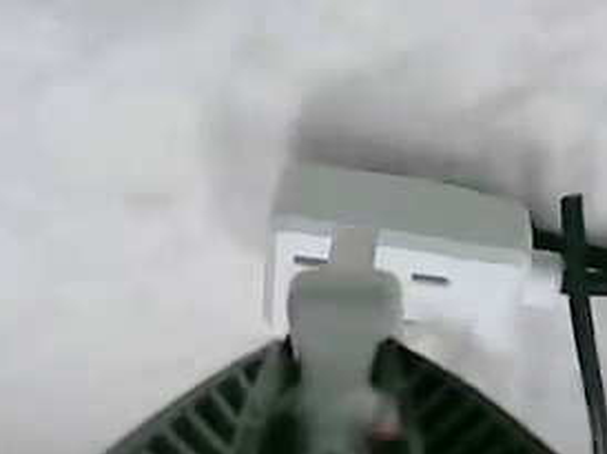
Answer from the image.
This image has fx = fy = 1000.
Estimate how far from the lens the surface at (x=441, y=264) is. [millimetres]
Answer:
Its depth is about 196 mm.
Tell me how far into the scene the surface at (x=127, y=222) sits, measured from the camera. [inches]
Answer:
About 8.8 in.
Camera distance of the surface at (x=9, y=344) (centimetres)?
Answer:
Around 24.4 cm.
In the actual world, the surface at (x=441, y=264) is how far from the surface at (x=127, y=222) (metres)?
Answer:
About 0.073 m.
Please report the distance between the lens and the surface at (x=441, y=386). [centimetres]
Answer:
11.8 cm or so.
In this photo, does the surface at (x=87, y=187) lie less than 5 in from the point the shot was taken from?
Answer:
no
